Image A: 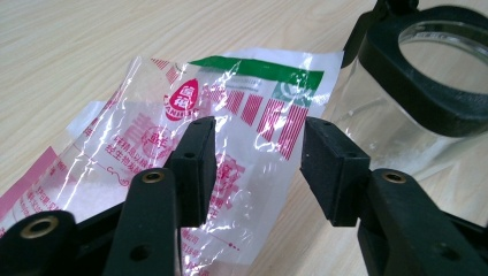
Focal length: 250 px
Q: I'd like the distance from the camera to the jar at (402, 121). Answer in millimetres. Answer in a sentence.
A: The jar at (402, 121) lies at roughly 138 mm from the camera.
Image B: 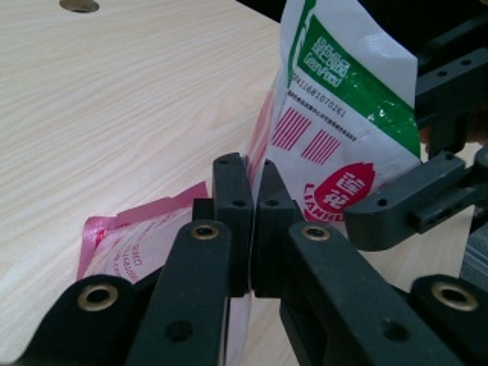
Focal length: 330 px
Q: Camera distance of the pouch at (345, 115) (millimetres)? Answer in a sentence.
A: The distance from the camera to the pouch at (345, 115) is 104 mm.
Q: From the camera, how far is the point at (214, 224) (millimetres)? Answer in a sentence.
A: The estimated depth of the point at (214, 224) from the camera is 77 mm.
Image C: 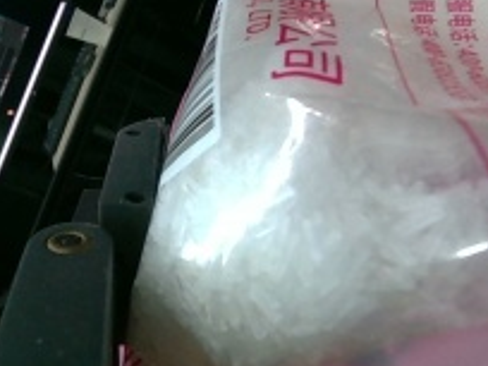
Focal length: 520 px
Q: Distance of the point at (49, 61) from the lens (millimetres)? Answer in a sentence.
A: From the lens, the point at (49, 61) is about 1600 mm away.
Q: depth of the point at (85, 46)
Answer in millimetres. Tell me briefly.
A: The point at (85, 46) sits 1546 mm from the camera.
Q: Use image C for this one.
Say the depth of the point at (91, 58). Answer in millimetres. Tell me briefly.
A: The point at (91, 58) is at a depth of 1397 mm.
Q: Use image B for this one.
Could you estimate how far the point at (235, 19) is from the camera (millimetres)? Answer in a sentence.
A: The distance between the lens and the point at (235, 19) is 519 mm.
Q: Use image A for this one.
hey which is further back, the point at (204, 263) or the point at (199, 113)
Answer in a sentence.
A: As for the point at (204, 263) and the point at (199, 113), the farther away is the point at (199, 113).
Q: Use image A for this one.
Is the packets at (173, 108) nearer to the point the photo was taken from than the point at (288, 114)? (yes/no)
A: no
